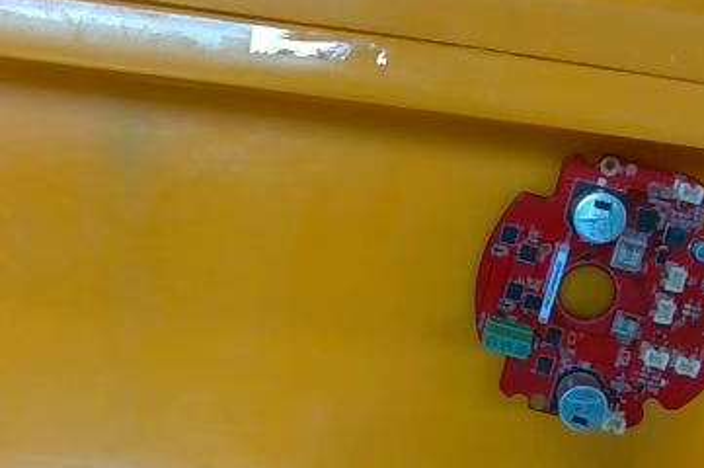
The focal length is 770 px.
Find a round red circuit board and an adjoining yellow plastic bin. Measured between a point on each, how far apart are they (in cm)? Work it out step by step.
Round red circuit board: pixel (677, 303), depth ≈ 26.0 cm
Adjoining yellow plastic bin: pixel (268, 69), depth ≈ 17.7 cm
Gap in the image plane ≈ 13.1 cm
Depth gap = 26.0 − 17.7 = 8.3 cm
Distance = √(gap in the image plane² + depth gap²) = √(13.1² + 8.3²) = 15.5 cm
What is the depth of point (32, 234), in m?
0.246
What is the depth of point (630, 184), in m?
0.249
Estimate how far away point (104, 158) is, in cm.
24.1
